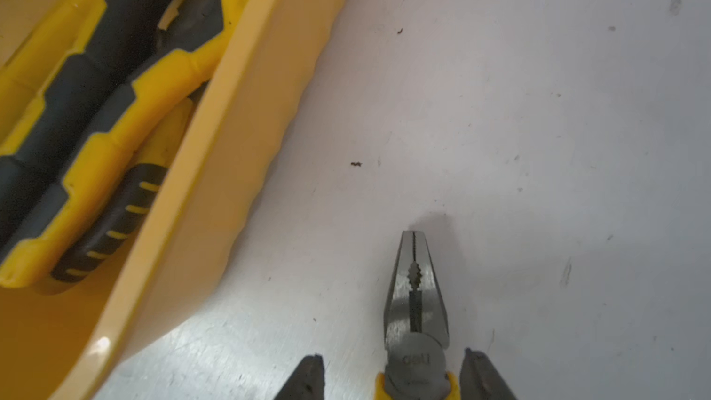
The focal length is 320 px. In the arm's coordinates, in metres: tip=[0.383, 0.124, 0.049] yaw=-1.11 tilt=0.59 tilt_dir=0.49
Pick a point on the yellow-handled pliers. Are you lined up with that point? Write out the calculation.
Yellow-handled pliers: pixel (416, 390)
Spot straight below the gripper: (378, 335)
Error right in the picture ≈ 0.014 m
Error up in the picture ≈ -0.015 m
Picture right, in the arm's axes = (cos(yaw), sin(yaw)) = (cos(-1.11), sin(-1.11)) = (0.445, -0.896)
Picture up, in the arm's axes = (-sin(yaw), cos(yaw)) = (0.896, 0.445)
Move = error right × picture right + error up × picture up = 0.014 × (0.445, -0.896) + (-0.015) × (0.896, 0.445) = (-0.007, -0.019) m
New position = tip + move = (0.383, 0.124) + (-0.007, -0.019) = (0.376, 0.105) m
Length of the move = √((-0.007)² + (-0.019)²) = 0.02025 m
Lined up (within 0.02 m)? 0.02025 ≥ 0.02, so no
